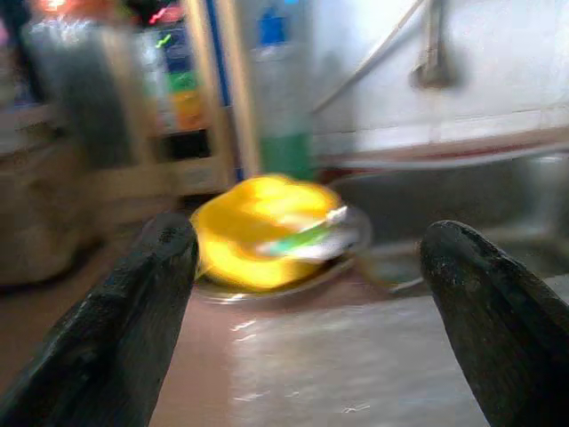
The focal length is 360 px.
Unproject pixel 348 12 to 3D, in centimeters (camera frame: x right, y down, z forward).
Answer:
(8.8, -29.2, 51.6)

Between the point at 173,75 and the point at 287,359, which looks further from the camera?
the point at 173,75

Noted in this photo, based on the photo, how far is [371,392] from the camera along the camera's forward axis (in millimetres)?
174

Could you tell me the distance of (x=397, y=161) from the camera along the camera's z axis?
0.538m

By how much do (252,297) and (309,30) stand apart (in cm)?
43.3

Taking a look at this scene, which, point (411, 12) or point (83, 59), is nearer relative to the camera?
point (83, 59)

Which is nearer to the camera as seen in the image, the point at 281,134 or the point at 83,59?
the point at 83,59

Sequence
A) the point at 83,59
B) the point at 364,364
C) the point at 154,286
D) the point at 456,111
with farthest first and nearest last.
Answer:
1. the point at 456,111
2. the point at 83,59
3. the point at 364,364
4. the point at 154,286

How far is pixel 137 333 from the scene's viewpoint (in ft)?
0.212

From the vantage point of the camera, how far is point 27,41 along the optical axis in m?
0.286

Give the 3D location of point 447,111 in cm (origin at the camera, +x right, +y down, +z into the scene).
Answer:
(26.4, -16.8, 58.6)

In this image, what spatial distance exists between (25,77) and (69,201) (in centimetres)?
11.0

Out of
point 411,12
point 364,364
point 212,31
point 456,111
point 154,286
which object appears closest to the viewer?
point 154,286

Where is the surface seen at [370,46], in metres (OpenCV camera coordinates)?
(0.125, -0.251, 0.535)

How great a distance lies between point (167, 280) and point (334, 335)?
0.506 feet

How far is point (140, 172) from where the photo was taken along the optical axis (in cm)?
36.2

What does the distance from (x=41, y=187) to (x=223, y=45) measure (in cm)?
21.2

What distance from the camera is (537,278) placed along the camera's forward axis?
0.070 meters

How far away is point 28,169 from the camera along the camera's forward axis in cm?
28.4

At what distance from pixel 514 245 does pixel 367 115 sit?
311mm

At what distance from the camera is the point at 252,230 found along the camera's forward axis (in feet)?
1.054

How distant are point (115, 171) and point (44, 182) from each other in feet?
0.211

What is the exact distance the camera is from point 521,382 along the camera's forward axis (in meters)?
0.063
